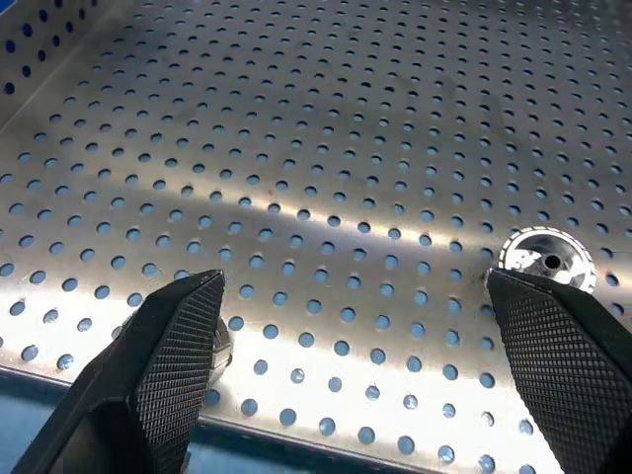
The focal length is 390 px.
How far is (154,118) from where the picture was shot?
0.24 m

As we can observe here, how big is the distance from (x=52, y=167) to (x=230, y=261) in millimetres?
116

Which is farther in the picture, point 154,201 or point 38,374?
point 154,201

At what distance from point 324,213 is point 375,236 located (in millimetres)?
30

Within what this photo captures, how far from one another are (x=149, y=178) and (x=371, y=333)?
14.4 centimetres

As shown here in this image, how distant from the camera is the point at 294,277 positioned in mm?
191

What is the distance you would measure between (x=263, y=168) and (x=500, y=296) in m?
0.16

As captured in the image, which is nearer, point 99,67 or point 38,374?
point 38,374

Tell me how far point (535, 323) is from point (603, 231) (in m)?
0.19

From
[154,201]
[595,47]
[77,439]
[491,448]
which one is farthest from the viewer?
[595,47]

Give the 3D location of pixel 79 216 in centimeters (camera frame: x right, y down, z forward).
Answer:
(-11.9, -0.8, 20.2)

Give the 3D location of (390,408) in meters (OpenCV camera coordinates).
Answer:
(0.035, 0.075, 0.164)

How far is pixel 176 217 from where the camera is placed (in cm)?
20.7

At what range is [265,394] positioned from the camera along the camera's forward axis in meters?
0.16

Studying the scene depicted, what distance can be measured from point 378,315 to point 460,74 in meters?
0.21

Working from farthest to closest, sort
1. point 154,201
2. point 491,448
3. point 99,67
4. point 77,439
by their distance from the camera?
point 99,67 > point 154,201 > point 491,448 > point 77,439

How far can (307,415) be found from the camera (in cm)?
16.1

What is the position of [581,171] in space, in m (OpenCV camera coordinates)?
(0.174, -0.039, 0.247)

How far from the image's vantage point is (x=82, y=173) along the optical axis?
21.4 cm

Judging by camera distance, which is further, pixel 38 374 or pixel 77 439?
pixel 38 374

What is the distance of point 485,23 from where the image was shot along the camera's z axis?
0.33 meters

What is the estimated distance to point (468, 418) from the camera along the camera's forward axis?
16.4 centimetres

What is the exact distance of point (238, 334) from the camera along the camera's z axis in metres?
0.18
